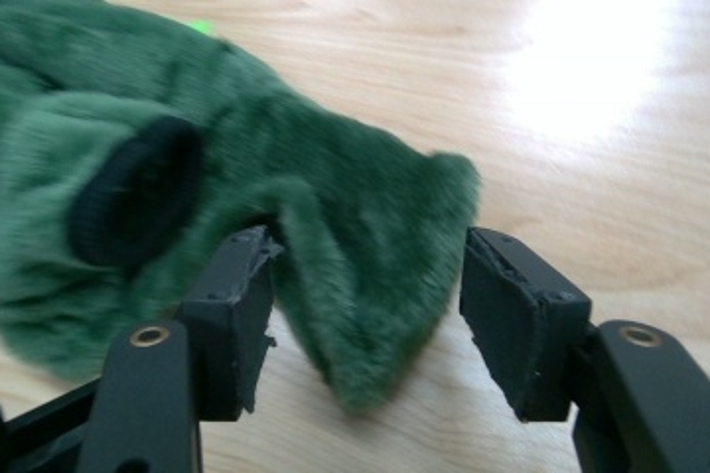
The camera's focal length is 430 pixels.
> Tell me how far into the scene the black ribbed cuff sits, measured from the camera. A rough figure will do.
136 mm
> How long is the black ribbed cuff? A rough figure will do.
56 mm
